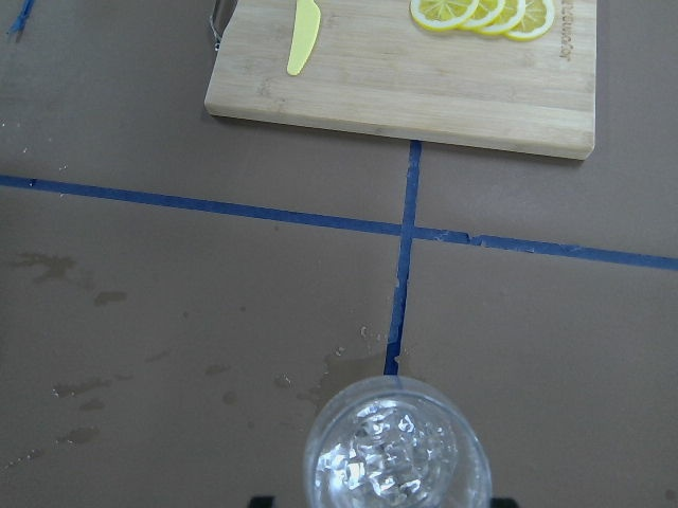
Question: From where this photo was taken, how far away is the spot at x=362, y=221?
[A] 10.2cm
[B] 40.6cm
[C] 20.4cm
Answer: [B] 40.6cm

Question: How far is the spot at x=280, y=293 away from the spot at x=110, y=36?
[A] 30.8cm
[B] 15.2cm
[C] 3.7cm
[D] 7.5cm
Answer: [A] 30.8cm

Question: Does the spot at x=517, y=67 lie beyond 60cm of the camera?
[A] Yes
[B] No
Answer: [B] No

Question: How far is the spot at x=450, y=195 from where the picture was taken?
[A] 110.8cm
[B] 67.3cm
[C] 40.8cm
[D] 24.8cm
Answer: [C] 40.8cm

